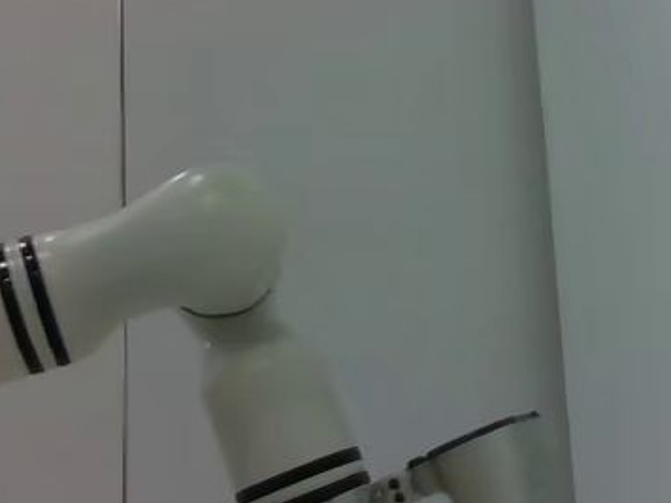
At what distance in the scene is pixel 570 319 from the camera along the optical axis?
38.82 inches

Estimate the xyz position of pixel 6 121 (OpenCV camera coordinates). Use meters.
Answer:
(-0.252, -0.101, 0.919)

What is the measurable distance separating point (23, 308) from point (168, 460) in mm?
440

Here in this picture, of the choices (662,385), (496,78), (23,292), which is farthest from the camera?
(496,78)

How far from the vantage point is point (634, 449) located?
2.959 feet

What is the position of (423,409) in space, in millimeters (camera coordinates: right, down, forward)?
(75, 136, 971)

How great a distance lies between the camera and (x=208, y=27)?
3.207ft

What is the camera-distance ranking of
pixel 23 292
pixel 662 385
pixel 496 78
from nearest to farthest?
pixel 23 292
pixel 662 385
pixel 496 78

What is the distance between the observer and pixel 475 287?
1003mm

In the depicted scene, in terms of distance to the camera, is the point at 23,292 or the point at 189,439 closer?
the point at 23,292

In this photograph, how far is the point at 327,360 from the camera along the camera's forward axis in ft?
3.130

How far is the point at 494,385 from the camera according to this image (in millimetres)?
994

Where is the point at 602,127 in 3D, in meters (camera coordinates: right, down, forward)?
(0.220, -0.103, 0.928)

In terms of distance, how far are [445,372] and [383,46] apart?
294 millimetres

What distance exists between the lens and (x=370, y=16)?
101.7 cm

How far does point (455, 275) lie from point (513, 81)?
19.3 centimetres

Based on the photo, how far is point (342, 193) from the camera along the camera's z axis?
98.2 centimetres

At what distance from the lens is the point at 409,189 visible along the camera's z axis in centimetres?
100.0

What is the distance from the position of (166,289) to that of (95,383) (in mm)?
427

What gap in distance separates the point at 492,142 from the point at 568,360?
20.9cm

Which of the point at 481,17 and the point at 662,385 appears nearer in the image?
the point at 662,385

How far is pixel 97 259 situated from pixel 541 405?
606 mm

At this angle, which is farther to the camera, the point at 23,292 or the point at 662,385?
the point at 662,385
